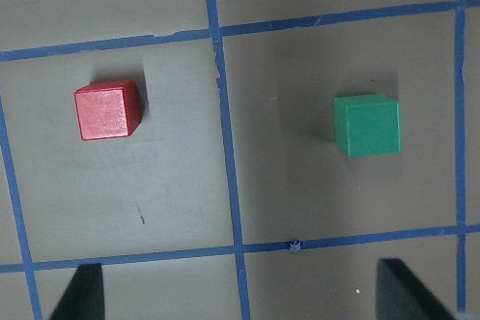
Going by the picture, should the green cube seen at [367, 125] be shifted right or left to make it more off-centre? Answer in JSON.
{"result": "right"}
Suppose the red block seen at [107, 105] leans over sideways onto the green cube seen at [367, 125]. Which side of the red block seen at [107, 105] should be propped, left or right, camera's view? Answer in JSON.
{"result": "right"}
